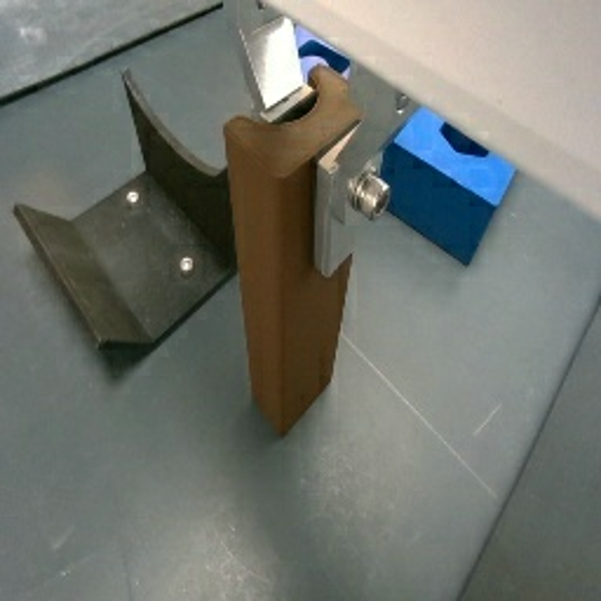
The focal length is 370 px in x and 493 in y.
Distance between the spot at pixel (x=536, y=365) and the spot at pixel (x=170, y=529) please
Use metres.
0.25

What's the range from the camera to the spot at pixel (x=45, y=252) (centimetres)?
24

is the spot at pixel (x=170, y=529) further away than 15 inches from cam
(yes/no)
no

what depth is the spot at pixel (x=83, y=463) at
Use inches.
8

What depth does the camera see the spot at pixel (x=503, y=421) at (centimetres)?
24

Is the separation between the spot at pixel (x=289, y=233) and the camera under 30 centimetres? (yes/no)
yes

